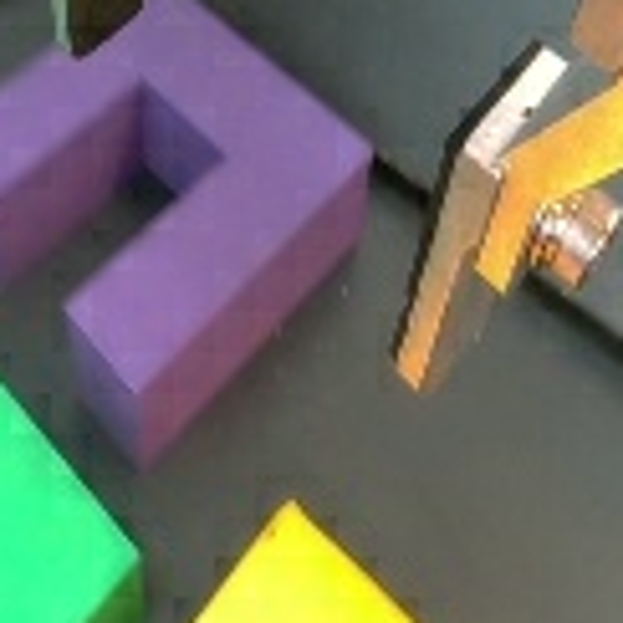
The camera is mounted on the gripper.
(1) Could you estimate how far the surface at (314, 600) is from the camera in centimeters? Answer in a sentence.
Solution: I'd say 17.3 centimetres.
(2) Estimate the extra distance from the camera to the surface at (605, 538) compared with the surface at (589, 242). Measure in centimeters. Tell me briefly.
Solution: by 11.3 centimetres
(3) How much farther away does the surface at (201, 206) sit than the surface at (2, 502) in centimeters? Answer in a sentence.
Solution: Depth difference is 5.4 centimetres.
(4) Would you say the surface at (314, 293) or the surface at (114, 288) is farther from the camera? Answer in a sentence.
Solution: The surface at (314, 293) is deeper.
